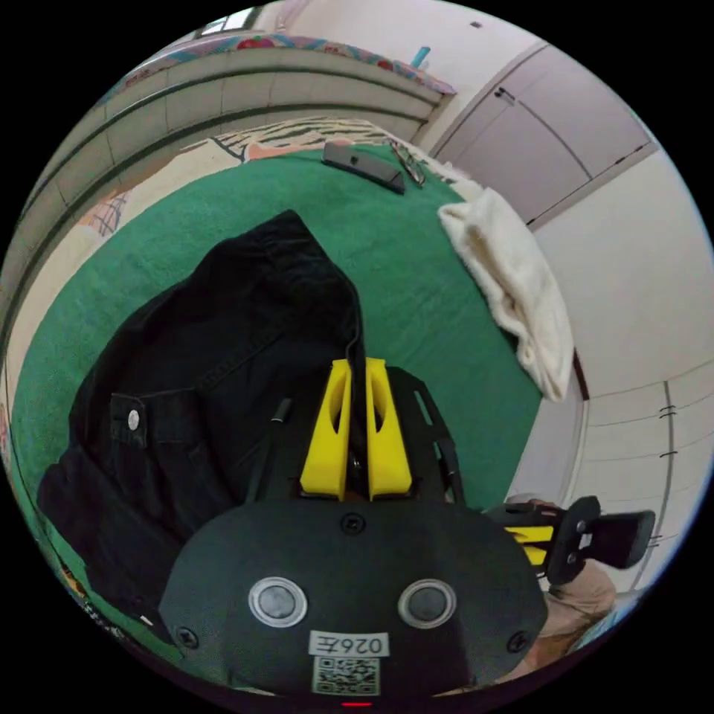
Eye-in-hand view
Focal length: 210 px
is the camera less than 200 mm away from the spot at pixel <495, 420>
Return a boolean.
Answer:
False
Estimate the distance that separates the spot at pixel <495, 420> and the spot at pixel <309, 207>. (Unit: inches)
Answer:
My estimate is 18.2 in.
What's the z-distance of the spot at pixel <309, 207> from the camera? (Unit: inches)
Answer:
9.9 in from the camera.
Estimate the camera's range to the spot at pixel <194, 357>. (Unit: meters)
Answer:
Somewhere near 0.162 m.
